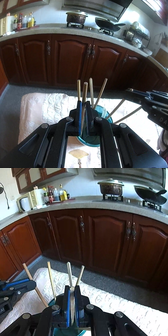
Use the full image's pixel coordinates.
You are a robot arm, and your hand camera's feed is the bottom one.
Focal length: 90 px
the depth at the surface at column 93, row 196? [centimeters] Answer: 108.3 centimeters.
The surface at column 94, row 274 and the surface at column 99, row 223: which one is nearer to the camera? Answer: The surface at column 99, row 223.
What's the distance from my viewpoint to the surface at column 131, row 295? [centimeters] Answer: 82.9 centimeters.
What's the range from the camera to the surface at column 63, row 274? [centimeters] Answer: 38.4 centimeters.
